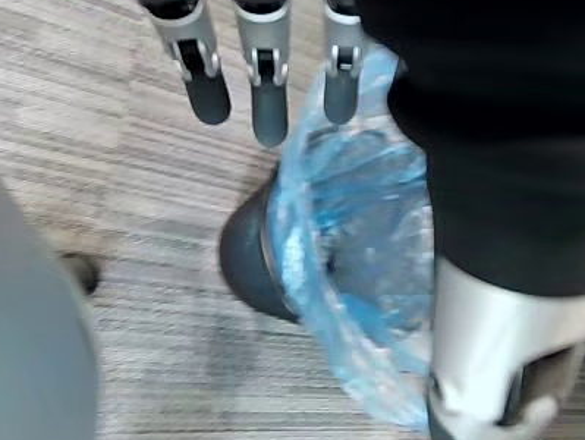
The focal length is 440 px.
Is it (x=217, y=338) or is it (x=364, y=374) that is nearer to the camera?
(x=364, y=374)

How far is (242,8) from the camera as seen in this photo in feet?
0.410

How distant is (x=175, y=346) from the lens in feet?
1.853

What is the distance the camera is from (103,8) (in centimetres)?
58.9

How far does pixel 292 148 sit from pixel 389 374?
0.182 metres

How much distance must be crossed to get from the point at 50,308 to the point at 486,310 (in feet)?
0.428

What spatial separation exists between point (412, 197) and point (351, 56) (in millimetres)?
349

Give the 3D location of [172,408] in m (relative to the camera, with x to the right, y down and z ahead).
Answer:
(-0.144, 0.228, 0.555)

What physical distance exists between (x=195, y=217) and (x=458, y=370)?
554 millimetres

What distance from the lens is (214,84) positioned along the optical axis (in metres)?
0.164

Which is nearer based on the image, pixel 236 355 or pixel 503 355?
pixel 503 355

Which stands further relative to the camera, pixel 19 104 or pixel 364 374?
pixel 19 104

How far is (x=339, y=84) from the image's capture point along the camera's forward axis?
6.05 inches

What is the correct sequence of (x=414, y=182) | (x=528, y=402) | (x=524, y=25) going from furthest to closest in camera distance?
1. (x=414, y=182)
2. (x=528, y=402)
3. (x=524, y=25)

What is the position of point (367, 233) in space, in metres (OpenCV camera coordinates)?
(0.089, 0.016, 0.518)

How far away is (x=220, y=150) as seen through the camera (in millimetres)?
628

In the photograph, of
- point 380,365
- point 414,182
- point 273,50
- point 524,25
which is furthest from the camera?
point 414,182

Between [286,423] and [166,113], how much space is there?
1.470 ft

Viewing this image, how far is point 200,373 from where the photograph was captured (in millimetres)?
575

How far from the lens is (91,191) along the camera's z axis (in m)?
0.551

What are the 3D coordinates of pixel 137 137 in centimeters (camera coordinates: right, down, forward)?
(-19.8, -10.7, 58.3)

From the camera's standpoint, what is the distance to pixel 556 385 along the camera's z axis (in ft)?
0.208

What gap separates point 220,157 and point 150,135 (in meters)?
0.095
